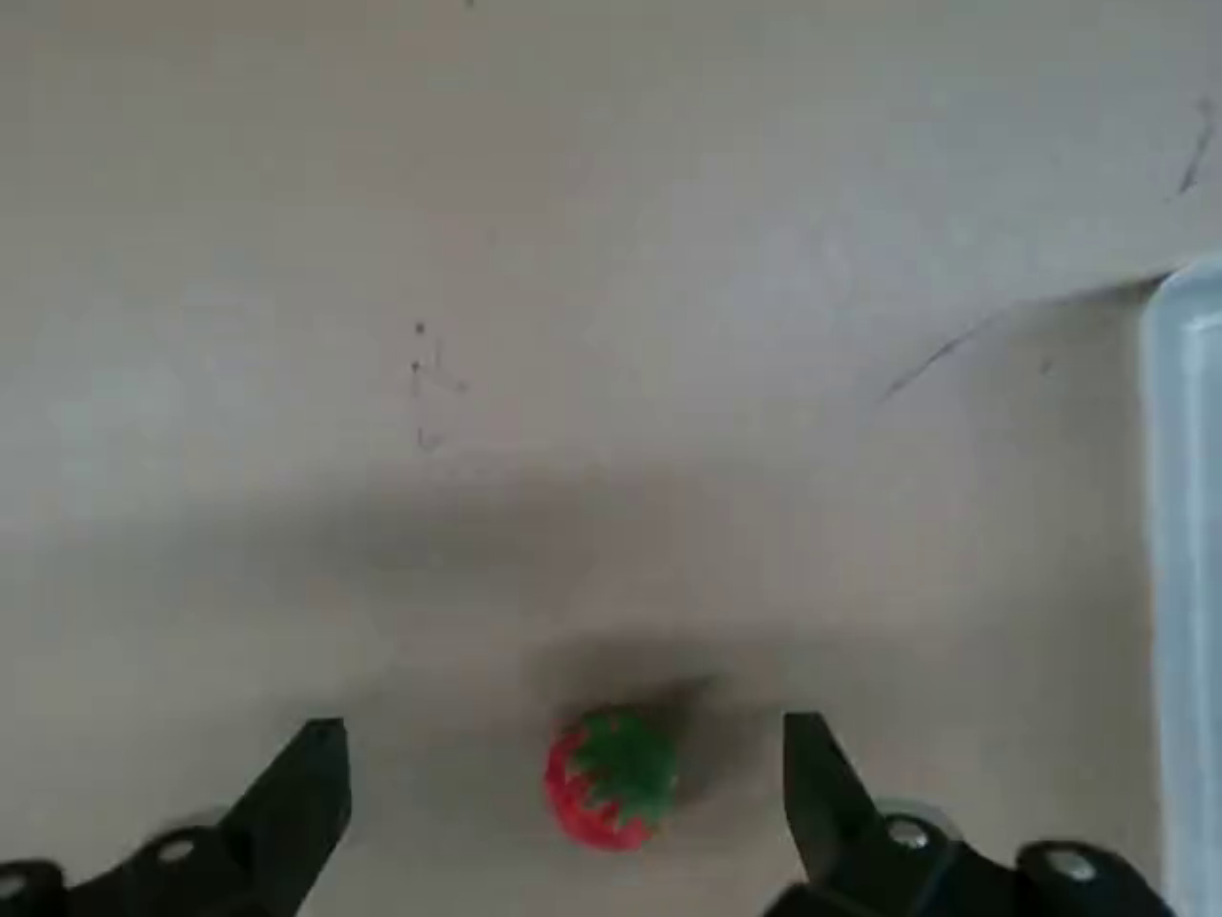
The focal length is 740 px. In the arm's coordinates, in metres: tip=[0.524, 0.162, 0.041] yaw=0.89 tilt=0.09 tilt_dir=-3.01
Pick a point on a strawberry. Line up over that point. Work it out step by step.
Strawberry: pixel (613, 780)
Spot straight below the gripper: (589, 665)
Error right in the image ≈ 0.008 m
Error up in the image ≈ -0.021 m
Image right, in the arm's axes = (cos(yaw), sin(yaw)) = (cos(0.89), sin(0.89)) = (0.629, 0.777)
Image up, in the arm's axes = (-sin(yaw), cos(yaw)) = (-0.777, 0.629)
Move = error right * image right + error up * image up = 0.008 * (0.629, 0.777) + (-0.021) * (-0.777, 0.629) = (0.021, -0.007) m
Goal = tip + move = (0.524, 0.162) + (0.021, -0.007) = (0.545, 0.155) m
Distance to move = sqrt(0.021^2 + (-0.007)^2) = 0.022 m
Lined up to begin with (within 0.02 m)? 0.022 >= 0.02, so no
